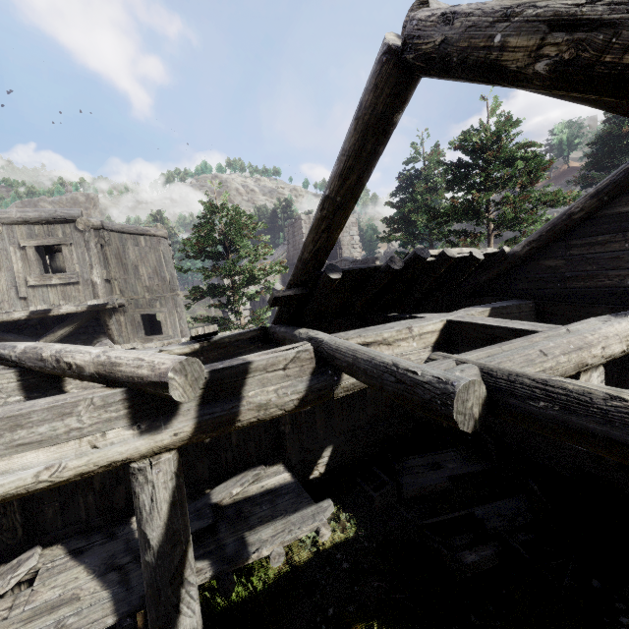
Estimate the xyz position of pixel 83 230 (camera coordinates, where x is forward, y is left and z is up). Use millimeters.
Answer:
(10281, 7566, 2747)

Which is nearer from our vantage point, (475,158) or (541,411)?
(541,411)

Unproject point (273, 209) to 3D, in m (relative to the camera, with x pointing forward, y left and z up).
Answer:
(63.66, 8.26, 21.19)

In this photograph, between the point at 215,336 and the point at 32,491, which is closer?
the point at 32,491

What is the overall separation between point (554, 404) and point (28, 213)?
1343cm

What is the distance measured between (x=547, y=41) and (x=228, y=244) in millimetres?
16367

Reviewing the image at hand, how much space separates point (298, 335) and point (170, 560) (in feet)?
10.9

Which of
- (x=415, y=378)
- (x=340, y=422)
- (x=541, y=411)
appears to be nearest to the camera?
(x=541, y=411)

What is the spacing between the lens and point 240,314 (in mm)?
15648

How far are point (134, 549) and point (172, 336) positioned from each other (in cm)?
962

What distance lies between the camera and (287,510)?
5.51 metres

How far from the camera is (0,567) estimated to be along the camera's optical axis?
4.91 metres

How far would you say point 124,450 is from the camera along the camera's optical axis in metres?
3.34

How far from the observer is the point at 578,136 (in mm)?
74438

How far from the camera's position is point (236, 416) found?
3.82 meters

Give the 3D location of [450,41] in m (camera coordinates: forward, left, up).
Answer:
(2.21, -0.96, 1.91)

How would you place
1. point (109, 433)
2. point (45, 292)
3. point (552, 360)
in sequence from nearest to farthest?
1. point (552, 360)
2. point (109, 433)
3. point (45, 292)

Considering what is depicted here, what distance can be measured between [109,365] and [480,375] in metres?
3.74

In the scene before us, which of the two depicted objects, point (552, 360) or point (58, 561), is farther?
point (58, 561)

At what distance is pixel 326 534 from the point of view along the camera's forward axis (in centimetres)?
513

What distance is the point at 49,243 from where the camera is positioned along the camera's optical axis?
9883 millimetres

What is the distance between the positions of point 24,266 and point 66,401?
9541mm

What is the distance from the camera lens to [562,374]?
3.07 meters
